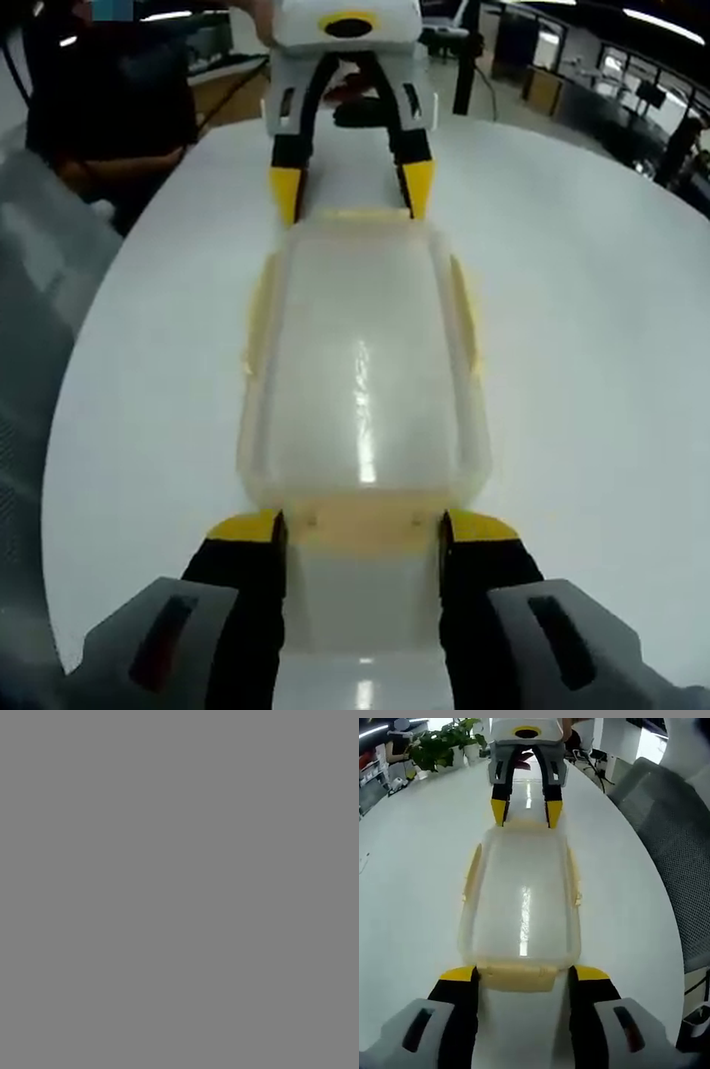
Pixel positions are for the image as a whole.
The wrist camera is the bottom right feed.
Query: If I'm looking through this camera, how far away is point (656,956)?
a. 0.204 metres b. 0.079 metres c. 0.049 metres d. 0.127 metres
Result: d
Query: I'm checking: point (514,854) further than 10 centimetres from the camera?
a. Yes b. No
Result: a
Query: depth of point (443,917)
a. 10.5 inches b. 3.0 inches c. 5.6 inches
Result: c
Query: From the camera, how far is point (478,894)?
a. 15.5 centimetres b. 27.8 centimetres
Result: a
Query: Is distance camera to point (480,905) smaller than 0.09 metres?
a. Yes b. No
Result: b
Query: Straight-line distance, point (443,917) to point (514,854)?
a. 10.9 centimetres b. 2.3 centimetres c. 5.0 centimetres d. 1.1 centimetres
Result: a
